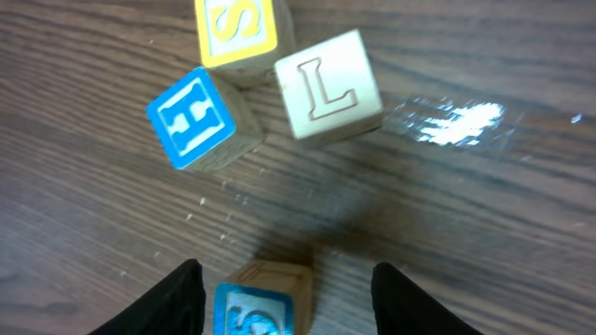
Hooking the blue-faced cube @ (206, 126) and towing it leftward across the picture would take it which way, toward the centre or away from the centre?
Away from the centre

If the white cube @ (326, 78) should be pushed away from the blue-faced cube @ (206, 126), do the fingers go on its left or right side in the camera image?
Left

